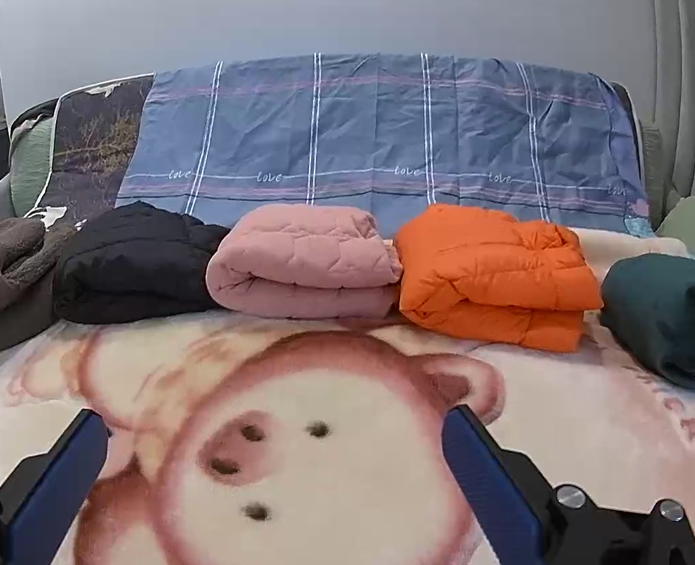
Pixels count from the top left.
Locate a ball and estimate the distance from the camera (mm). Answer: Not visible.
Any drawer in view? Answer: Nope.
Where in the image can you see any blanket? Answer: [284, 530]
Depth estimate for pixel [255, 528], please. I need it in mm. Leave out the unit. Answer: 230
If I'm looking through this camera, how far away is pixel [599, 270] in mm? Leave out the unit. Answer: 627
